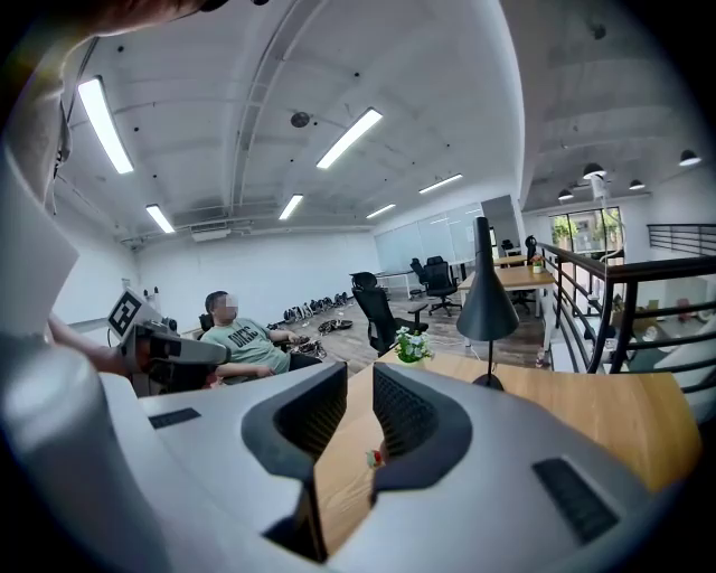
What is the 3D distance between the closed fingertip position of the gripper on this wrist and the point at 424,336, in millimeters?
551

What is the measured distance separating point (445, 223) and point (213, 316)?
18.824 feet

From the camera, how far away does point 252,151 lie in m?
2.189

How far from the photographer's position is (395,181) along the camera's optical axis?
488.6cm

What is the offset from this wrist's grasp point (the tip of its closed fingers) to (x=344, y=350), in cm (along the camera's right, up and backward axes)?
(-22.3, -101.6, -240.3)

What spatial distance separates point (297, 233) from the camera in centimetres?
531.7

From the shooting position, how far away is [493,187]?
134.96 inches

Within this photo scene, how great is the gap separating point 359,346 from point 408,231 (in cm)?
451.8

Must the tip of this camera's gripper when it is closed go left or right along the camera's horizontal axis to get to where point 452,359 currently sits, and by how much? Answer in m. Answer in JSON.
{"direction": "right", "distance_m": 0.402}

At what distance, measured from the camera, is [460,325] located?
1.128 feet

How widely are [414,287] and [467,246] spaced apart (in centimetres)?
201.6

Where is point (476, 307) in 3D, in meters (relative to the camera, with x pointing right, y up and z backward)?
(0.260, -0.055, -0.328)

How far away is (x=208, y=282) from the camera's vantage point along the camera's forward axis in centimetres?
364.1

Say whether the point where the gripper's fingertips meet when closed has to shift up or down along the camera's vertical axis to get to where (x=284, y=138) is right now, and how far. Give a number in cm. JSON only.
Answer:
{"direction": "up", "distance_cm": 249.5}

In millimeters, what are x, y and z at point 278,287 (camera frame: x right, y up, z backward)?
(-2432, -141, -4782)

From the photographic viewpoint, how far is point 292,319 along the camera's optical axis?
470.8 centimetres

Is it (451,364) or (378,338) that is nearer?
(451,364)

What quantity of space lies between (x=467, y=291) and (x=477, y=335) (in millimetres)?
1674

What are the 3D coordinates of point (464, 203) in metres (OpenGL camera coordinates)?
(3.101, 2.320, -4.187)

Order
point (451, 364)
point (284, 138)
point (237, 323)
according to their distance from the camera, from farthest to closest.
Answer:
point (284, 138) > point (237, 323) > point (451, 364)

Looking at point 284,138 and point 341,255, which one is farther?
point 341,255

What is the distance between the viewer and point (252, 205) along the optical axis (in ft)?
12.751

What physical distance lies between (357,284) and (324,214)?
15.529 ft

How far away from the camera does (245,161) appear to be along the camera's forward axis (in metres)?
2.192

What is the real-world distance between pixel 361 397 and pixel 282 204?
17.273 feet

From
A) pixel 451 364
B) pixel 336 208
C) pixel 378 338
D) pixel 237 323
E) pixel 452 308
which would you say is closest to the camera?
pixel 451 364

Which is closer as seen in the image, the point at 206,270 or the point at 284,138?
the point at 284,138
